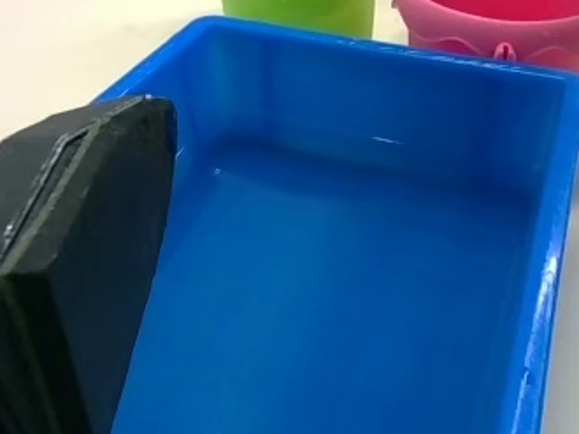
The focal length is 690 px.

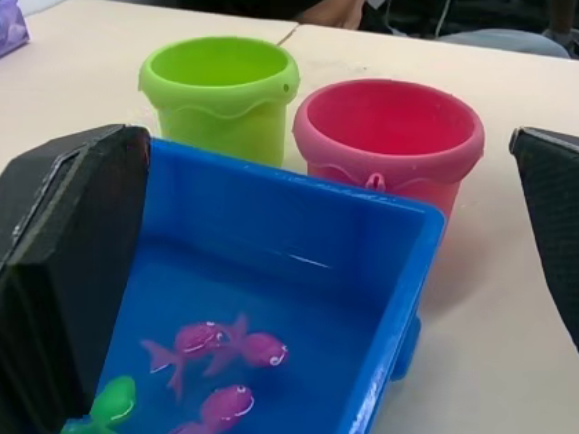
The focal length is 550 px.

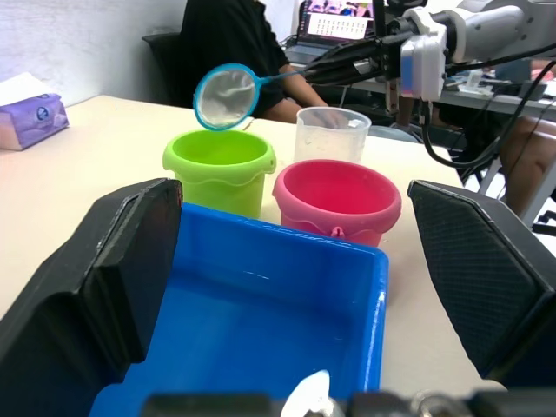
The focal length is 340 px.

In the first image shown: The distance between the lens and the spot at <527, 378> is 17.7 cm.
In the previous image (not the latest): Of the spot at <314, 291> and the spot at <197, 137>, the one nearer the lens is the spot at <314, 291>.
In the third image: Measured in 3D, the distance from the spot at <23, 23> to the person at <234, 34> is 48.1 cm.
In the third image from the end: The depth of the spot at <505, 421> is 16.9 cm.
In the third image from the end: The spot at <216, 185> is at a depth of 35.4 cm.
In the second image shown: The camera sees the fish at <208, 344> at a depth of 27.4 cm.
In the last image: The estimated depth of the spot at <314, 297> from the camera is 27.3 cm.
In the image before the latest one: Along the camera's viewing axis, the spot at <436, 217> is 25.4 cm out.
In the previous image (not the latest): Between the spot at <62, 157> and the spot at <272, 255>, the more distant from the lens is the spot at <272, 255>.
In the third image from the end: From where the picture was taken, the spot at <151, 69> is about 29.8 cm away.
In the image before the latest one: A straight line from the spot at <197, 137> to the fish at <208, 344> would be 14.2 cm long.
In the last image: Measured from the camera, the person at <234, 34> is 91.9 cm away.
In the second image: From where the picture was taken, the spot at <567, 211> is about 8.1 cm away.
